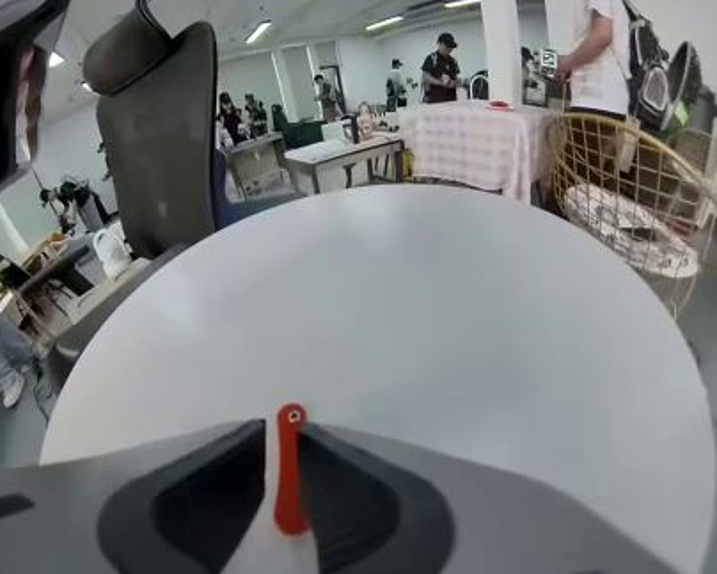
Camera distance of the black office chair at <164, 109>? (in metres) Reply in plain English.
Measured from the camera, the black office chair at <164, 109> is 0.413 m away.
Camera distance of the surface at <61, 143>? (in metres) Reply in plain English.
Measured from the camera, the surface at <61, 143> is 2.394 m away.
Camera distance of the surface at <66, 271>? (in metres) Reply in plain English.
Measured from the camera, the surface at <66, 271> is 0.473 m away.
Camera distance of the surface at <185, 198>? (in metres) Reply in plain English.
Measured from the camera, the surface at <185, 198> is 0.485 m away.
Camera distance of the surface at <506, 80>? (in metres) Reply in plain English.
Measured from the camera, the surface at <506, 80> is 1.895 m away.
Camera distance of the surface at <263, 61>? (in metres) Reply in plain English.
Measured from the camera, the surface at <263, 61> is 3.680 m away.
